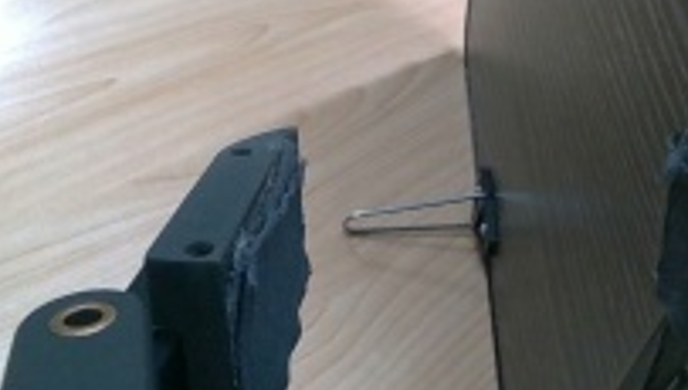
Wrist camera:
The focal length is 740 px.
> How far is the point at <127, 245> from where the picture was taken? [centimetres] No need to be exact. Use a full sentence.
Measured from the camera, the point at <127, 245> is 32 cm away.
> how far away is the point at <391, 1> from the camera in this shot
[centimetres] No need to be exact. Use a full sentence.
The point at <391, 1> lies at roughly 48 cm from the camera.
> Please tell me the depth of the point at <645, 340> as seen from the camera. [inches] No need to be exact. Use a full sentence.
From the lens, the point at <645, 340> is about 6 in away.
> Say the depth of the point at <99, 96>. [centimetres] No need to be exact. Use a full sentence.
Seen from the camera, the point at <99, 96> lies at a depth of 36 cm.
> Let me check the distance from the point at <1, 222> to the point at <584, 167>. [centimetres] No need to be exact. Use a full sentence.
The point at <1, 222> and the point at <584, 167> sit about 23 cm from each other.
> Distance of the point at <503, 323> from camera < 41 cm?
yep
